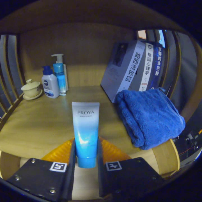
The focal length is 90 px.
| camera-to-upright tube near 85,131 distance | 12.1 cm |
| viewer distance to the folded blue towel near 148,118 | 15.6 cm |
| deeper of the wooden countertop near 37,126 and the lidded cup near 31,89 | the lidded cup |
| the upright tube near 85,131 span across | 3.4 cm |
